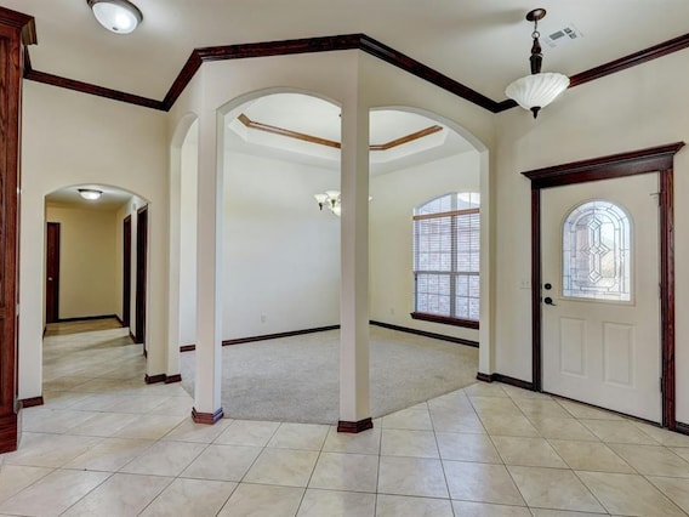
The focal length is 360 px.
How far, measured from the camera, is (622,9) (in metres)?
2.44

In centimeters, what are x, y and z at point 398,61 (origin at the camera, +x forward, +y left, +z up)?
(299, -45, 164)

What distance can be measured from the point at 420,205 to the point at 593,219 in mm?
3333

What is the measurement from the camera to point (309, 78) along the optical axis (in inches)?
112

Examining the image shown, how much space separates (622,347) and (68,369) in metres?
5.91

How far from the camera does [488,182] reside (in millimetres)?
3962

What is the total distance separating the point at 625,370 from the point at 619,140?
1.98 m

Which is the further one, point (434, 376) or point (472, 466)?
point (434, 376)

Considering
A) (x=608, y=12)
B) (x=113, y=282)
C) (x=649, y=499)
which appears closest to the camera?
(x=649, y=499)

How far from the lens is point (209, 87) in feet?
9.86

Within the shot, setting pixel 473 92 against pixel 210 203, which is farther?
pixel 473 92

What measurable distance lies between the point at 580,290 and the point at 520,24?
7.64ft

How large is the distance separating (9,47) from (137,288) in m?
3.76

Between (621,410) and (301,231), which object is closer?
(621,410)

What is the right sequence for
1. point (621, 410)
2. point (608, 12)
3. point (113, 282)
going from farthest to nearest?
point (113, 282)
point (621, 410)
point (608, 12)

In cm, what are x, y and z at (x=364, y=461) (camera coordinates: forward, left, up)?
(237, -13, -135)

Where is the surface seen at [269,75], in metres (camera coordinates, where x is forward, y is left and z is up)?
(2.91, 0.60, 1.48)

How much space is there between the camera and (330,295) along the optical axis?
6764mm

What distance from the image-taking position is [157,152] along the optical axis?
3.93 m

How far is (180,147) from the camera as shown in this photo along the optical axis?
12.9ft

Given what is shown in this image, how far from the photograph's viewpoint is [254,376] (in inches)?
161

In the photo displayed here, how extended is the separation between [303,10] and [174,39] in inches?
44.2

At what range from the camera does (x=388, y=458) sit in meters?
2.42
